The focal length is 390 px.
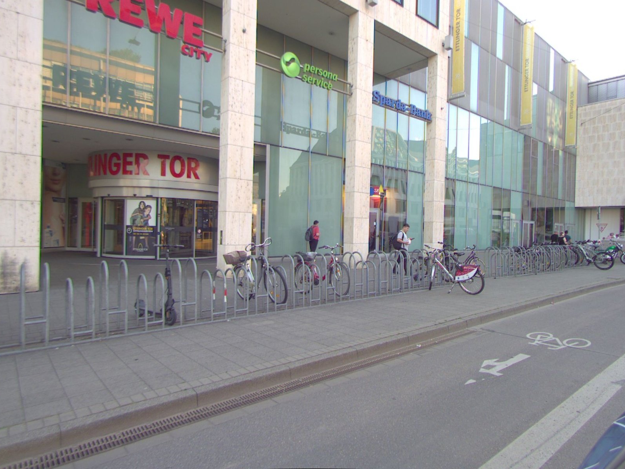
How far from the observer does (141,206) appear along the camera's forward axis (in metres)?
15.4

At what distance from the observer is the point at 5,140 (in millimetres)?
7747

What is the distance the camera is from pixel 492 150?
89.9 ft

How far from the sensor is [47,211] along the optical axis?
1813 cm

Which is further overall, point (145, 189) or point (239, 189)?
point (145, 189)

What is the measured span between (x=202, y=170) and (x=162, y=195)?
1.84 metres

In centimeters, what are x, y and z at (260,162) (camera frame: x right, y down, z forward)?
(-226, -302, 1694)

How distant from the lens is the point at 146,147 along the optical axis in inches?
585

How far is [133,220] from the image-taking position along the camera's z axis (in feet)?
50.5

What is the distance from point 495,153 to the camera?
27501mm

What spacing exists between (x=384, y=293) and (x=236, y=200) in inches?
195

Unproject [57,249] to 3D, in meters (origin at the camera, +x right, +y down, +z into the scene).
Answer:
(-12.24, 0.72, 18.69)

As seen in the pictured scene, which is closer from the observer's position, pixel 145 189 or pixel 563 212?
pixel 145 189

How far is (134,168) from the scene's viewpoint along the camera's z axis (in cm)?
1489

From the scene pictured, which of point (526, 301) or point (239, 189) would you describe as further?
point (239, 189)

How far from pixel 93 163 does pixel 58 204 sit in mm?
4828

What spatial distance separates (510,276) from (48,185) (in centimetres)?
1987

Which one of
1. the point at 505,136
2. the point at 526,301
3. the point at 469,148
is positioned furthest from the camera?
the point at 505,136

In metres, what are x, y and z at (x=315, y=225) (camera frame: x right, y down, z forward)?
(0.11, -0.37, 16.24)

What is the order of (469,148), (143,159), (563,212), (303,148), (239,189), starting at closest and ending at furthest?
1. (239,189)
2. (143,159)
3. (303,148)
4. (469,148)
5. (563,212)

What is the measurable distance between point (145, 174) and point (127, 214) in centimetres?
180

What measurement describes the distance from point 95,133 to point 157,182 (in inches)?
114

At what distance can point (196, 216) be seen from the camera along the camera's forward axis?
53.3 feet
